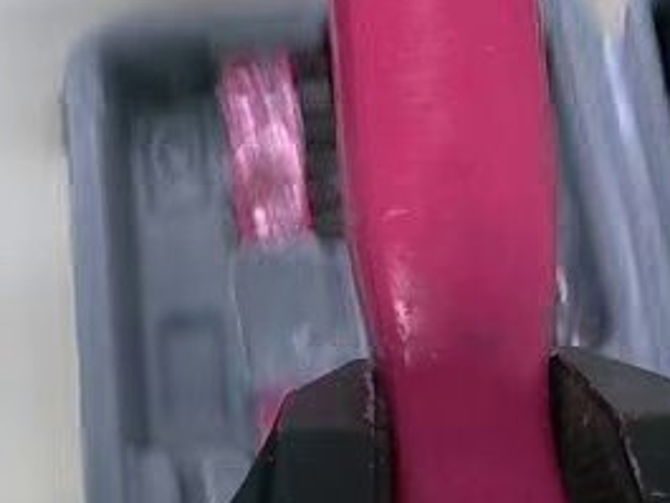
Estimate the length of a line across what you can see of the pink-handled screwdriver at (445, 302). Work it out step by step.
Real size ≈ 1.8 cm
Edge pixels: (362, 309), (551, 295)
Size in the image = sqrt((551 - 362)^2 + (309 - 295)^2) = 190 px
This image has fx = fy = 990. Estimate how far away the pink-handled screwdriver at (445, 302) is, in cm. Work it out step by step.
Distance from the camera = focal length * real size / size in the image = 990 * 1.8 / 190 = 9.4 cm
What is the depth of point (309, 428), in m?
0.081
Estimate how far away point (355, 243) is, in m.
0.099
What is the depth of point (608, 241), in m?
0.208
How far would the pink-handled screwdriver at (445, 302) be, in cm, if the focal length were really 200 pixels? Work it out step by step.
Distance from the camera = focal length * real size / size in the image = 200 * 1.8 / 190 = 1.9 cm
